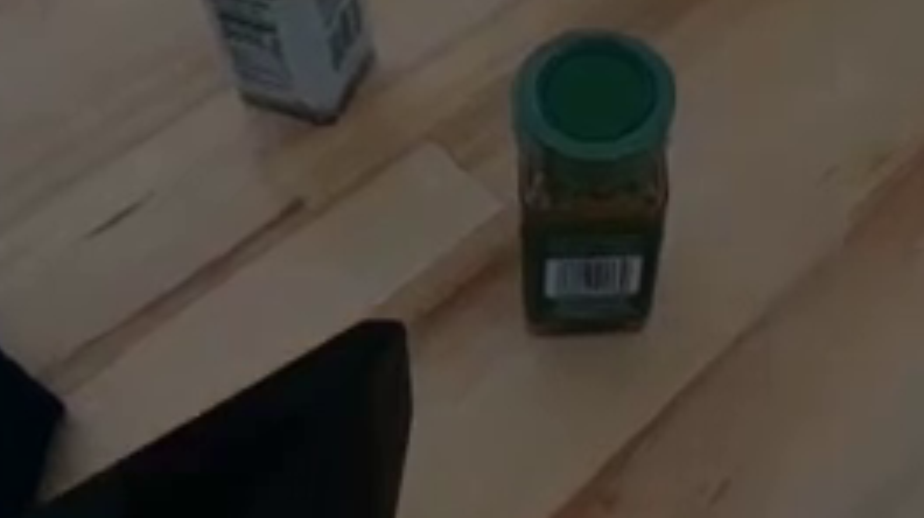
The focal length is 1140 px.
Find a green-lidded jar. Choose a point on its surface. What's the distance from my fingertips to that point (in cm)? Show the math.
Where the fingertips would meet: at (732, 359), depth ≈ 11.0 cm
Green-lidded jar: at (596, 180), depth ≈ 30.7 cm
Ahead = object depth - fingertip depth = 30.7 - 11.0 = 19.7 cm
Right of the fingertips ≈ -1.8 cm
Down from the fingertips ≈ -1.4 cm
Total distance = sqrt(ahead^2 + right^2 + down^2) = sqrt(19.7^2 + (-1.8)^2 + (-1.4)^2) = 19.8 cm
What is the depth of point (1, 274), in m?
0.389
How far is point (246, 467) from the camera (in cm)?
7.1
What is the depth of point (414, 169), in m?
0.422
